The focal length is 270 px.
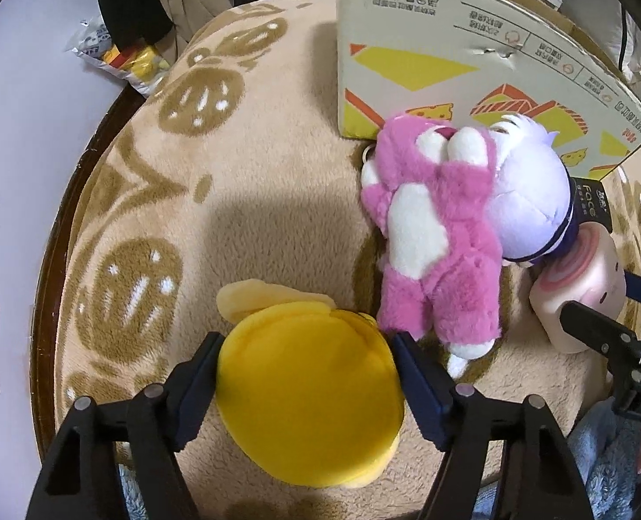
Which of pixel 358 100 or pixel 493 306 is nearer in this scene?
pixel 493 306

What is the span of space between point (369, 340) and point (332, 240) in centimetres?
6.4

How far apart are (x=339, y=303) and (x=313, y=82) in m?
0.17

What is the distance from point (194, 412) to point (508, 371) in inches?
6.78

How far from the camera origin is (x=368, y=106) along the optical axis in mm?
126

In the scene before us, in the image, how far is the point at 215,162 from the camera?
0.565 feet

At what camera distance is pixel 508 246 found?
0.354 feet

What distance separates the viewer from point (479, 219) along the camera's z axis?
3.72 inches

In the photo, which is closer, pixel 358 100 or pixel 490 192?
pixel 490 192

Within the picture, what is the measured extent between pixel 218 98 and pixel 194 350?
0.20 m

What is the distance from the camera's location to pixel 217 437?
0.403ft

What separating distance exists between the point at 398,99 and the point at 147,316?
19.8cm

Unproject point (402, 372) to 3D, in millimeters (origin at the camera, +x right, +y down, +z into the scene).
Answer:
(32, 44, 95)

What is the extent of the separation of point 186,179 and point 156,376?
0.452 feet

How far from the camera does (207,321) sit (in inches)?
5.61

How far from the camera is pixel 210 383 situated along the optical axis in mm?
87

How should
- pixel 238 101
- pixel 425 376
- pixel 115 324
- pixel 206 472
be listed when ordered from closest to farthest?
pixel 425 376 < pixel 206 472 < pixel 115 324 < pixel 238 101

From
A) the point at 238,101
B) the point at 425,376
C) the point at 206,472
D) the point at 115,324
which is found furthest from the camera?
the point at 238,101

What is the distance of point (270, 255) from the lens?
14.8cm

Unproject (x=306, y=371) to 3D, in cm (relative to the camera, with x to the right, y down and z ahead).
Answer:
(-0.5, 4.0, 9.2)

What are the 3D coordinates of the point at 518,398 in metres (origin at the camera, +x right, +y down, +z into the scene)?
(0.131, 0.090, 0.123)

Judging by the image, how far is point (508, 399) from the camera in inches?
4.91

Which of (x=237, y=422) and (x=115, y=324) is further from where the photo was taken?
(x=115, y=324)
